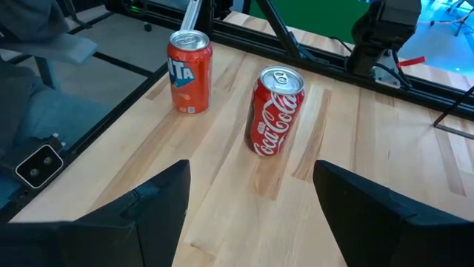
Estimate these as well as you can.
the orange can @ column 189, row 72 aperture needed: 6cm
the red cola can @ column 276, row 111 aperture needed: 6cm
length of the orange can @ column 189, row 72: 13cm
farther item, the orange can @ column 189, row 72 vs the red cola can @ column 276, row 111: the orange can
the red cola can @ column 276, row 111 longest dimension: 13cm
